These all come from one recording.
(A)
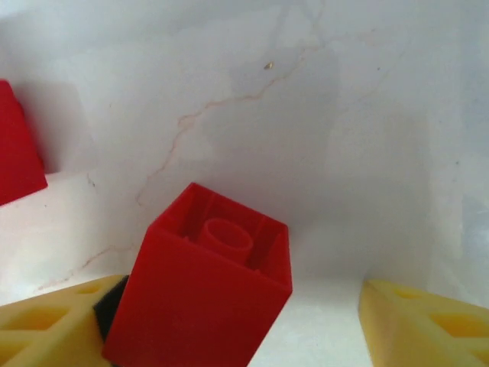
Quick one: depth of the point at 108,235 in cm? 9.6 cm
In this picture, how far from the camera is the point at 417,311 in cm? 6.9 cm
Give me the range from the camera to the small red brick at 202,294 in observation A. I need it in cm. 6.2 cm
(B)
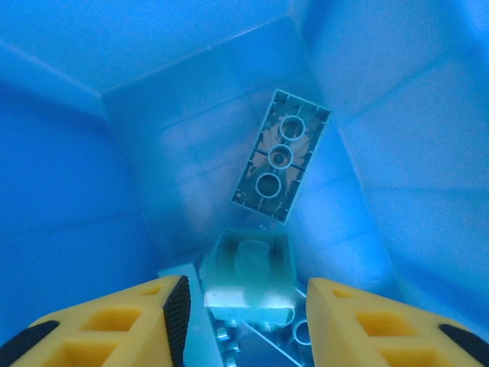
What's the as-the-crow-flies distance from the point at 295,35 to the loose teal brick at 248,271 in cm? 13.4 cm
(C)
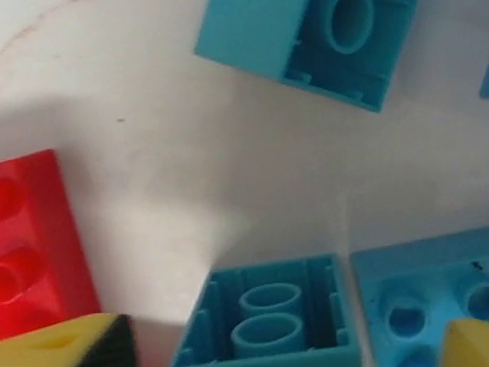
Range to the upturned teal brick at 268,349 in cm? 9.3 cm
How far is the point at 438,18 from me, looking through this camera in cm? 11.9 cm
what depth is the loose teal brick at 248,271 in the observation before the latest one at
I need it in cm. 11.9 cm
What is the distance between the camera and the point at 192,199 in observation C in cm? 13.2 cm
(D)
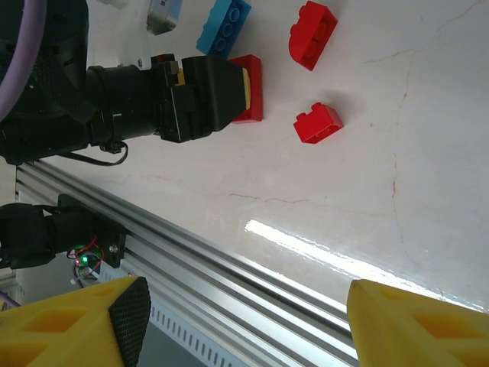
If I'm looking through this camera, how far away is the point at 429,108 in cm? 23.2 cm
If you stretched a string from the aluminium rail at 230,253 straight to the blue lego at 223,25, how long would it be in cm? 24.9 cm
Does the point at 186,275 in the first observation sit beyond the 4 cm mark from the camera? yes
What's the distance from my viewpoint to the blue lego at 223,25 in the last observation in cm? 30.6 cm
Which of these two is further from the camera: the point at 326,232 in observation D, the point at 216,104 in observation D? the point at 326,232 in observation D
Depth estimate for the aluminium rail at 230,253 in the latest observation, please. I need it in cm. 35.4 cm
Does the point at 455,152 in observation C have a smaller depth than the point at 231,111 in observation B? yes
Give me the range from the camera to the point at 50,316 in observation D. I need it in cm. 7.0 cm
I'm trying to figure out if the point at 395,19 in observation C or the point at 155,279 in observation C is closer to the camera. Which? the point at 395,19 in observation C
